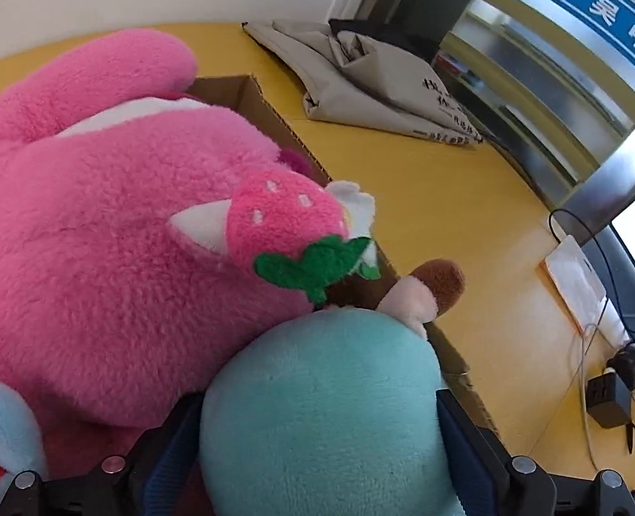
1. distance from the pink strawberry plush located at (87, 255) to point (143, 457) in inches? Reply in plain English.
Approximately 2.0 in.
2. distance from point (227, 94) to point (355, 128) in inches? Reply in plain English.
Approximately 8.8 in.
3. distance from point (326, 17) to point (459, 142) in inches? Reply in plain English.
Approximately 18.0 in.
